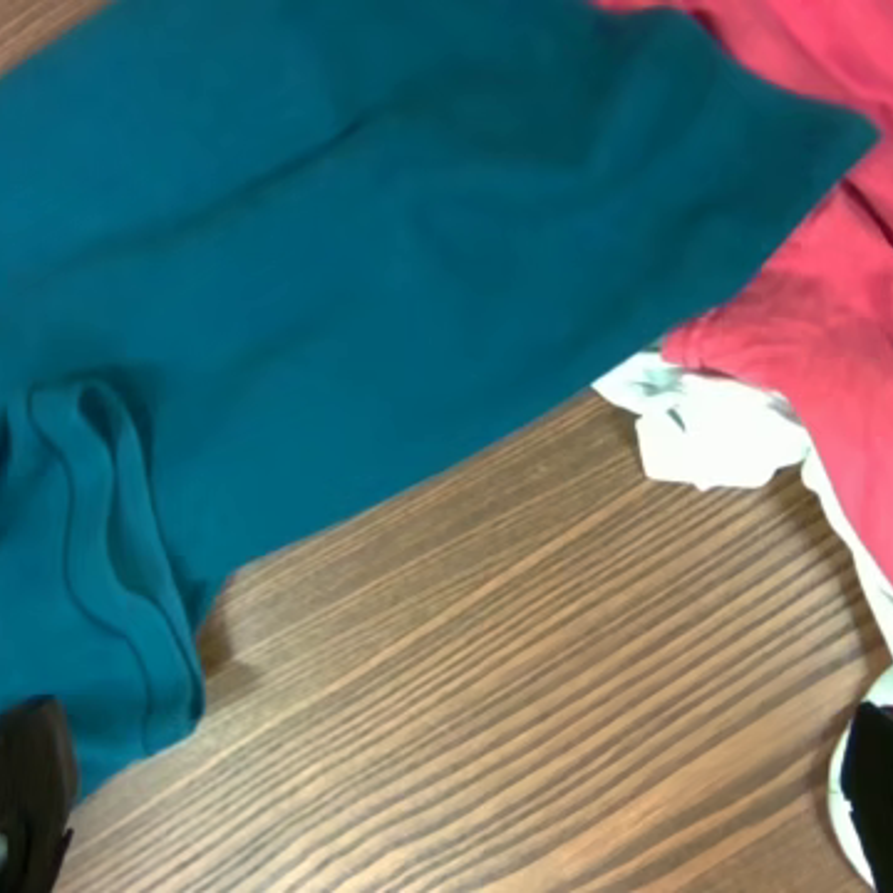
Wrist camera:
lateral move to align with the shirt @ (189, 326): 11.5 centimetres left.
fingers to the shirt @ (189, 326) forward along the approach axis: 23.6 centimetres.
